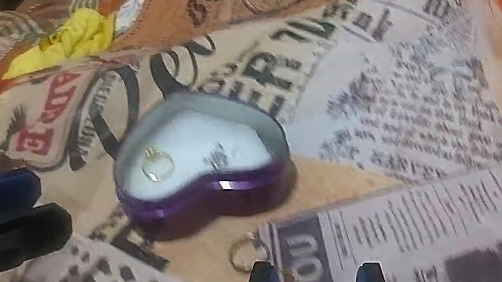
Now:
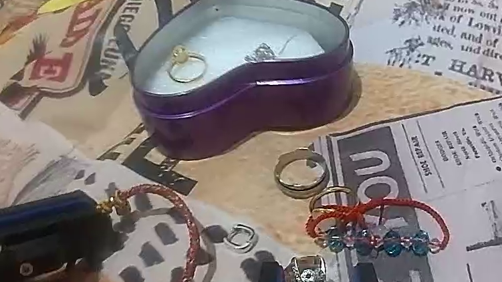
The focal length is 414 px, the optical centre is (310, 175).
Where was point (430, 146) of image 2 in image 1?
[348, 231]
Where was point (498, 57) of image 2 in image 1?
[414, 147]
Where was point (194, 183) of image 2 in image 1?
[167, 262]
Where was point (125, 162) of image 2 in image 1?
[111, 242]
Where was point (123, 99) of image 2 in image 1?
[103, 181]
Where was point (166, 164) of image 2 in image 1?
[144, 245]
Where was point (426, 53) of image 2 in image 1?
[352, 146]
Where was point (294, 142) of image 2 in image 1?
[244, 228]
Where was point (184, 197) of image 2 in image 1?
[160, 273]
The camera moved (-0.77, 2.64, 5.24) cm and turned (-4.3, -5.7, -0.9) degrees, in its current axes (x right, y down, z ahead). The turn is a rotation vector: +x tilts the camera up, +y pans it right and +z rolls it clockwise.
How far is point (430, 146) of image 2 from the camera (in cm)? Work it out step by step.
Same point in image 1: (348, 231)
Lens distortion: small
Corrected for the turn = (348, 231) rotated by (4.3, 5.7, 0.9) degrees = (389, 201)
Shift in y = 201 - 146 = 55 px
Pixels from centre = 201 - 175 = 26 px
Depth = (focal length * move down - pixels from centre * move ahead) / shift = (414 * 2.64 - 26 * 5.24) / 55 = (1092.96 - 136.24) / 55 = 956.72 / 55 = 17.4 cm
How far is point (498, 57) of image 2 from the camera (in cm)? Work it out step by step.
Same point in image 1: (414, 147)
Lens distortion: too large to triangulate
Estimated depth ≈ 19.5 cm
